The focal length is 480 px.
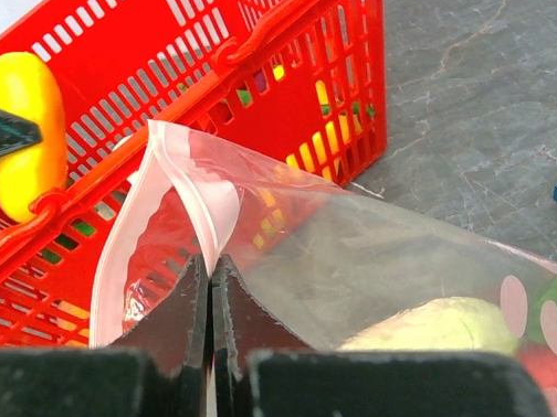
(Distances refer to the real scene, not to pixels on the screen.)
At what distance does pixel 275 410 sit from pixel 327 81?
0.366 m

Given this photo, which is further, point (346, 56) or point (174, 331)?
point (346, 56)

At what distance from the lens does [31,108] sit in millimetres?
290

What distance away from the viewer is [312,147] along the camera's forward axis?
1.363ft

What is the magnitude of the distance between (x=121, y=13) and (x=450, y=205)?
40.3 cm

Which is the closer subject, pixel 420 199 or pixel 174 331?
pixel 174 331

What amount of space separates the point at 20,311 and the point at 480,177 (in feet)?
1.342

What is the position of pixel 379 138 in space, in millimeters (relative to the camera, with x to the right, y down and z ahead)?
(96, -68, 481)

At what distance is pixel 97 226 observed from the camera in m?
0.309

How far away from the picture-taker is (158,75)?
23.51 inches

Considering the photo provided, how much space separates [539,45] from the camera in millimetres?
531

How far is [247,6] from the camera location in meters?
0.558

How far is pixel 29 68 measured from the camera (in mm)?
293

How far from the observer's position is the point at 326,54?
0.360 metres

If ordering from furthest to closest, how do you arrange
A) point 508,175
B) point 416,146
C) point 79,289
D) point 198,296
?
point 416,146
point 508,175
point 79,289
point 198,296

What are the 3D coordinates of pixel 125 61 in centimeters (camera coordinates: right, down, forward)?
(-18.3, -17.6, 55.2)

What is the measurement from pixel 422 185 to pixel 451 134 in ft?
0.221
